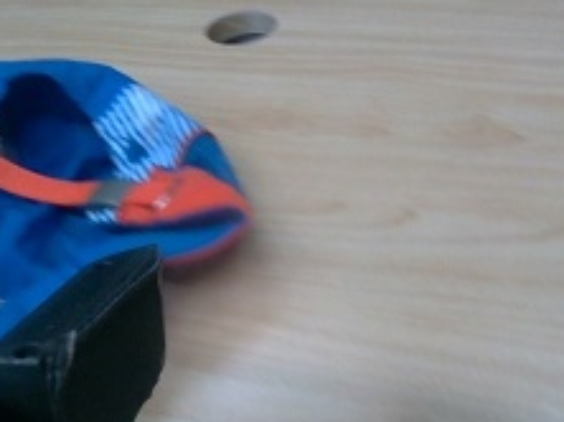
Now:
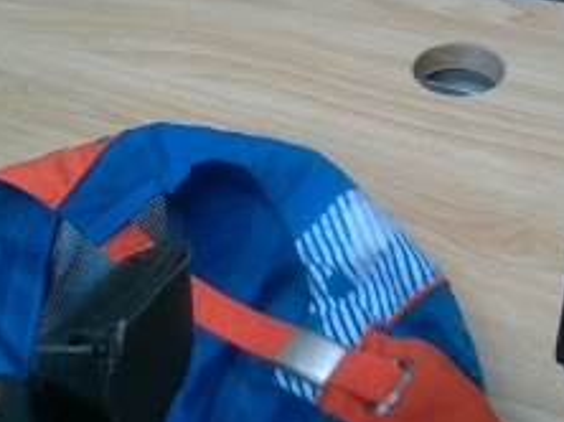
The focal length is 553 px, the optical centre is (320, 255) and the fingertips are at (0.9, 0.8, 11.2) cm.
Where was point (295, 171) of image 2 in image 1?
[93, 80]
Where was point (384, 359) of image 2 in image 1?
[165, 182]
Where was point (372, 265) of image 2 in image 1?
[153, 129]
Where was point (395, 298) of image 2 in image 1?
[174, 148]
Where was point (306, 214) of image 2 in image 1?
[101, 106]
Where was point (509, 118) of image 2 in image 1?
[278, 52]
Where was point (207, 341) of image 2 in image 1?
[32, 207]
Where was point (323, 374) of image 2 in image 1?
[121, 200]
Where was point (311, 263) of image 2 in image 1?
[109, 137]
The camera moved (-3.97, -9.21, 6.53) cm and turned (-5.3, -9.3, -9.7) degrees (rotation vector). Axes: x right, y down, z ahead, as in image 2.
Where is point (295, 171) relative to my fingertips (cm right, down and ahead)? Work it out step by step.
Same point in image 1: (93, 80)
Lens distortion: small
With the camera's turn undone = (93, 80) rotated by (5.3, 9.3, 9.7) degrees = (222, 4)
Parallax in y = 4 − 171 = -167 px
Pixels from centre = 4 − 255 = -251 px
Depth = (focal length × move down − pixels from centre × move ahead) / parallax = (553 × (-9.21) − (-251) × 6.53) / (-167) = (-5093.13 − (-1639.03)) / (-167) = -3454.1 / (-167) = 20.7 cm
Right of the camera = (x − centre x) × depth / focal length = (295 − 320) × 20.7 / 553 = -0.9 cm
Down from the camera = (y − centre y) × depth / focal length = (171 − 255) × 20.7 / 553 = -3.1 cm
From the fingertips = (right, down, depth) − fingertips = (-0.9, -3.1, 20.7) − (0.9, 0.8, 11.2) = (-1.8, -3.9, 9.5) cm
Would the fingertips close on that exact spot? no
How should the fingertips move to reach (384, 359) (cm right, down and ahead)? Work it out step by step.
Same point in image 1: (165, 182)
Lens distortion: small
With the camera's turn undone = (165, 182) rotated by (5.3, 9.3, 9.7) degrees = (275, 115)
Parallax in y = 115 − 359 = -244 px
Pixels from centre = 115 − 255 = -140 px
Depth = (focal length × move down − pixels from centre × move ahead) / parallax = (553 × (-9.21) − (-140) × 6.53) / (-244) = (-5093.13 − (-914.2)) / (-244) = -4178.93 / (-244) = 17.1 cm
Right of the camera = (x − centre x) × depth / focal length = (384 − 320) × 17.1 / 553 = 2.0 cm
Down from the camera = (y − centre y) × depth / focal length = (359 − 255) × 17.1 / 553 = 3.2 cm
From the fingertips = (right, down, depth) − fingertips = (2.0, 3.2, 17.1) − (0.9, 0.8, 11.2) = (1.1, 2.4, 5.9) cm
Would the fingertips close on that exact spot? no
